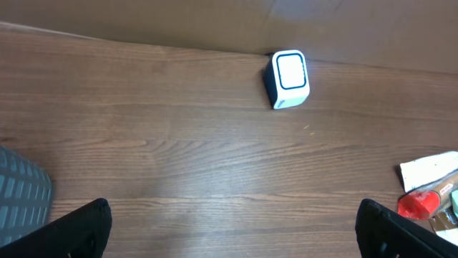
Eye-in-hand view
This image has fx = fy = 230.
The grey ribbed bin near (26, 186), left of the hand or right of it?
Left, judging by the image.
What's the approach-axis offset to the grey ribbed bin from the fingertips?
19.8 cm.
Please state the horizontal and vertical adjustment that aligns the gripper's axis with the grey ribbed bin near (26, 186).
You'd move 30.4 cm to the left and 15.4 cm down.
